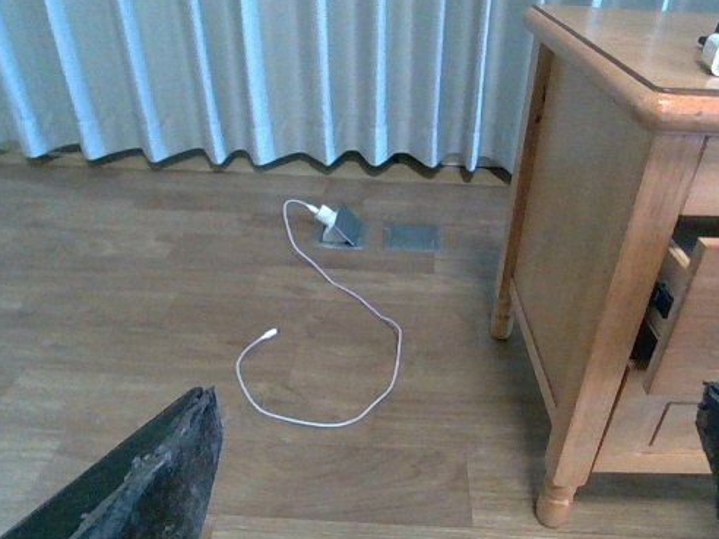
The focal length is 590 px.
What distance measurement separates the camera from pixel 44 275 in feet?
3.895

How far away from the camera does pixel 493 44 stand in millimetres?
1439

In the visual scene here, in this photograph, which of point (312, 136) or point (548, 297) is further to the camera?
point (312, 136)

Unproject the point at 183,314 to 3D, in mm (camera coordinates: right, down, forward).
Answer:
(-317, 82, 1068)

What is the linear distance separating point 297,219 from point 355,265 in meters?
0.258

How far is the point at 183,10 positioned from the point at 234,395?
3.199ft

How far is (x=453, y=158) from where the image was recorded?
1.632 meters

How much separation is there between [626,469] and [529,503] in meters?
0.146

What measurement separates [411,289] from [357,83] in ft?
2.147

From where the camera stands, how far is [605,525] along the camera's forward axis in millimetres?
663

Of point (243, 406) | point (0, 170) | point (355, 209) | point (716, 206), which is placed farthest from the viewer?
point (0, 170)

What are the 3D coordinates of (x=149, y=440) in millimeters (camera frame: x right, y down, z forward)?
(-29, 24, 82)

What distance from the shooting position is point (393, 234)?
4.363ft

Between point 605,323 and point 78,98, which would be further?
point 78,98

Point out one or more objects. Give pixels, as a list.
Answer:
- nightstand (613, 41)

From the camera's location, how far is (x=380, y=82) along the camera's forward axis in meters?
1.474

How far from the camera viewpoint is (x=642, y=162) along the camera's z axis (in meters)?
0.416

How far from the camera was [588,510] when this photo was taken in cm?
68.2
